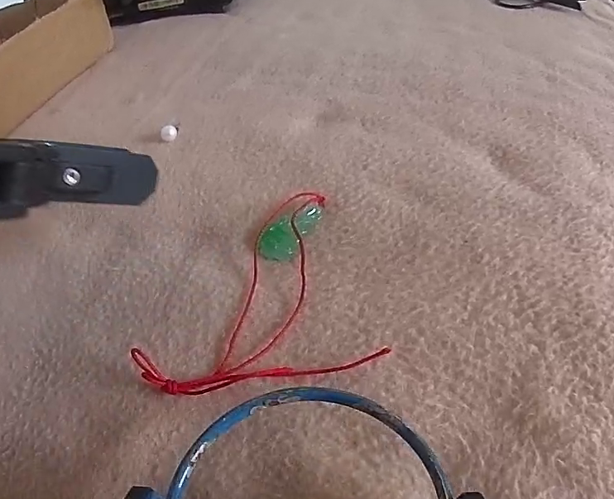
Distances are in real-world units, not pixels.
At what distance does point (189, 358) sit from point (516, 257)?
0.121 metres

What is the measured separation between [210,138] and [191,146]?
10 millimetres

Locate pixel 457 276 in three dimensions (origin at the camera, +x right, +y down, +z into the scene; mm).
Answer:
(53, 8, 174)

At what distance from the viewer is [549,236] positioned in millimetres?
184

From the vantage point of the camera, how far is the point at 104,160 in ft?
0.499

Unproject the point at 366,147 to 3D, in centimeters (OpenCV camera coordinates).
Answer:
(2.7, -4.8, 23.2)

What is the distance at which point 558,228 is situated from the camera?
186 mm

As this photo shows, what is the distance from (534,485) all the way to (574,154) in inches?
6.55

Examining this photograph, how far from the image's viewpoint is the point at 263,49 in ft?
1.100

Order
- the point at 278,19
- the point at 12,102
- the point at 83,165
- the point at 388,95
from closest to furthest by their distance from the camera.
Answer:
the point at 83,165 < the point at 388,95 < the point at 12,102 < the point at 278,19

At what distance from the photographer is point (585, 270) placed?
17.0 centimetres

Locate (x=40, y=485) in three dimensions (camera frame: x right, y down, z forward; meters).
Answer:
(-0.085, 0.070, 0.132)

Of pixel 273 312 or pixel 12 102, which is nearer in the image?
pixel 273 312

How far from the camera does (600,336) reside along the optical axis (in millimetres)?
149

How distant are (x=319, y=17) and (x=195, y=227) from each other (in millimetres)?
253

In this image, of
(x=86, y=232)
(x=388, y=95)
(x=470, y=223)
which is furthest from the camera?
(x=388, y=95)

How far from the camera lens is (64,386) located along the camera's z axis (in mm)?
158

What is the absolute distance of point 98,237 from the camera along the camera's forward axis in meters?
0.210

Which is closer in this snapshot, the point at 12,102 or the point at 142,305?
the point at 142,305

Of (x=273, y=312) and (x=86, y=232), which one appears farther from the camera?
(x=86, y=232)

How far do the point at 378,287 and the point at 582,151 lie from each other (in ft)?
0.453

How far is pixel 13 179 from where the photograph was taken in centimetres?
9.4

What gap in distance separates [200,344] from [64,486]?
0.064 m
